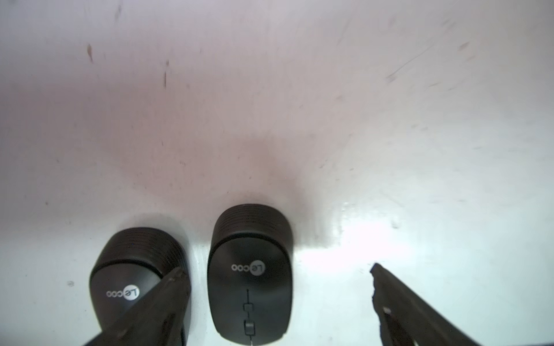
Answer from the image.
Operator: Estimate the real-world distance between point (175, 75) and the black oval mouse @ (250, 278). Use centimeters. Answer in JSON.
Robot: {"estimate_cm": 14.1}
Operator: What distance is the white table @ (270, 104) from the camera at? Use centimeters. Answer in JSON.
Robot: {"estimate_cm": 14.1}
